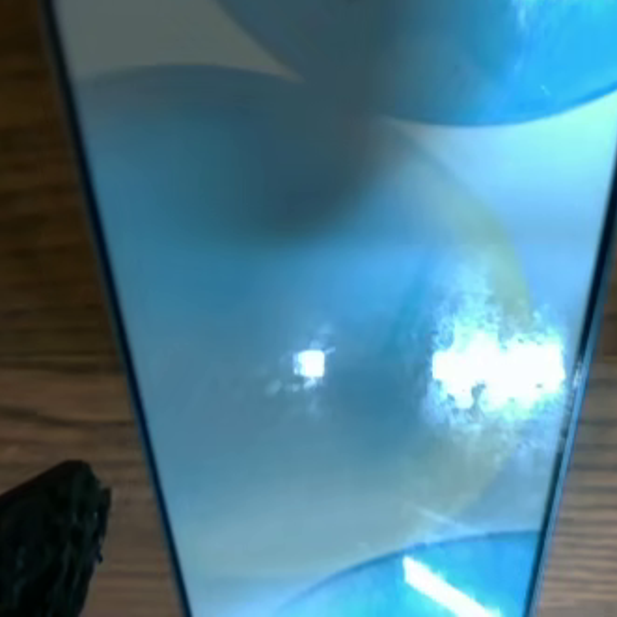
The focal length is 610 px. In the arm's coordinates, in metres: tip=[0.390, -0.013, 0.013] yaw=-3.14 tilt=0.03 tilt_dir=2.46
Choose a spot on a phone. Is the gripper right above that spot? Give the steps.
Phone: at (355, 107)
Where the gripper would land: (390, 444)
Offset right in the image ≈ -0.005 m
Offset up in the image ≈ 0.058 m
Image right, in the arm's axes = (cos(yaw), sin(yaw)) = (cos(-3.14), sin(-3.14)) = (-1.000, -0.002)
Image up, in the arm's axes = (-sin(yaw), cos(yaw)) = (0.002, -1.000)
Move = offset right × image right + offset up × image up = -0.005 × (-1.000, -0.002) + 0.058 × (0.002, -1.000) = (0.005, -0.058) m
Target = tip + move = (0.390, -0.013) + (0.005, -0.058) = (0.395, -0.071) m
Distance to move = √(0.005² + (-0.058)²) = 0.058 m
Lined up (within 0.02 m)? 0.058 ≥ 0.02, so no
